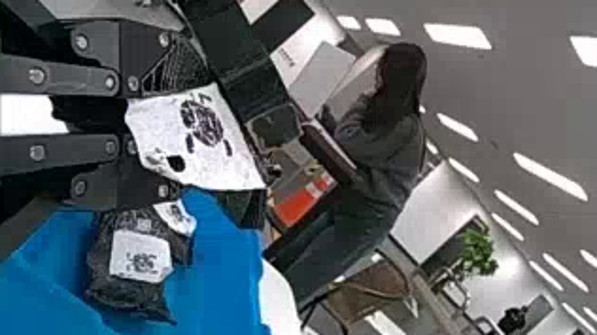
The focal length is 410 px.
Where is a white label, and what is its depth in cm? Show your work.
Location: (140, 250)
Endpoints: (113, 252), (170, 262)
Apparent span = sqrt((170 - 113)^2 + (262 - 252)^2) = 58 px
Real span: about 5.2 cm
Depth = focal length * real span / apparent span = 410 * 5.2 / 58 = 36.8 cm
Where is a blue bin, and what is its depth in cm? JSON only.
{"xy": [40, 309], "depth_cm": 23.9}
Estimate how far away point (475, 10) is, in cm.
393.1
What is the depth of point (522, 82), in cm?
416.9
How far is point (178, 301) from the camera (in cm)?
44.6
